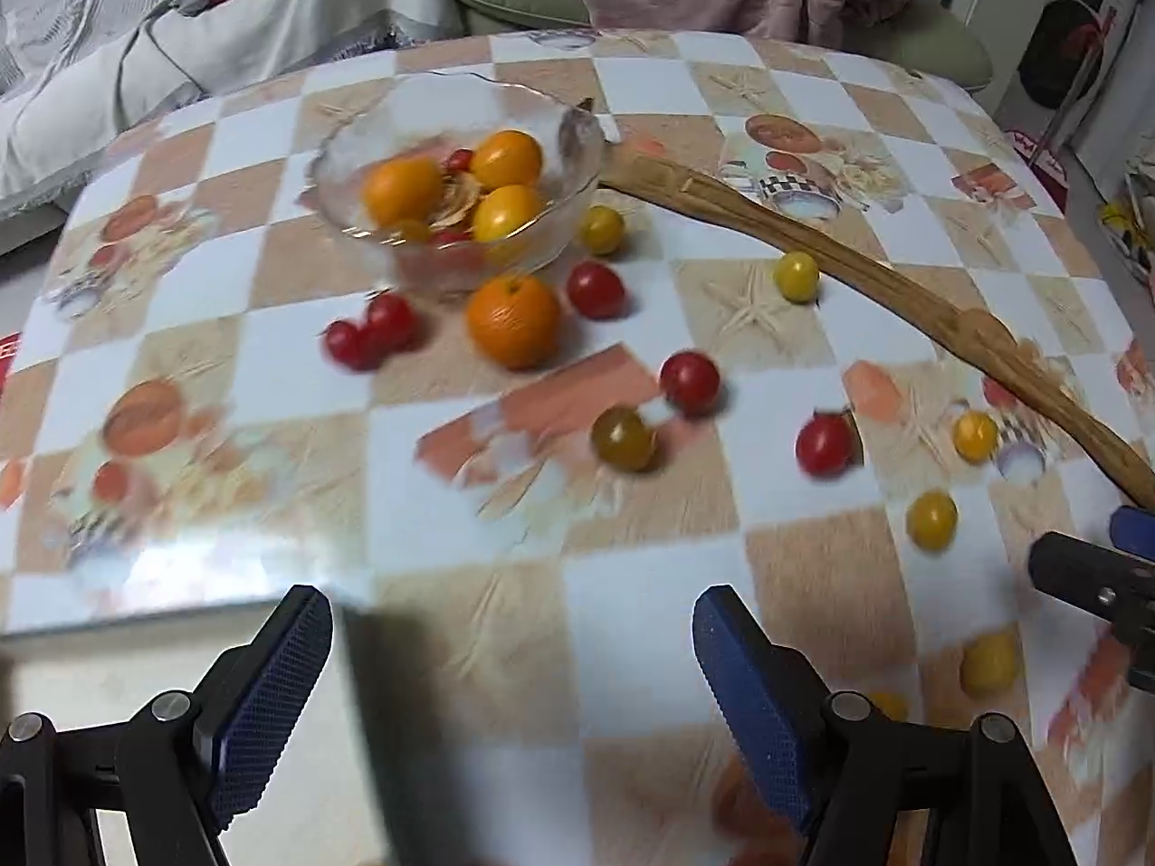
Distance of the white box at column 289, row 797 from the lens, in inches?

5.9 in

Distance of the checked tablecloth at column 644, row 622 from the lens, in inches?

6.9 in

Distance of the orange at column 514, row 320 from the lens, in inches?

7.8 in

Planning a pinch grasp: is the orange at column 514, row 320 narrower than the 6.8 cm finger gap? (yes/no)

yes

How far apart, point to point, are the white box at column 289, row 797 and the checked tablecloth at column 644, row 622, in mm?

136 mm

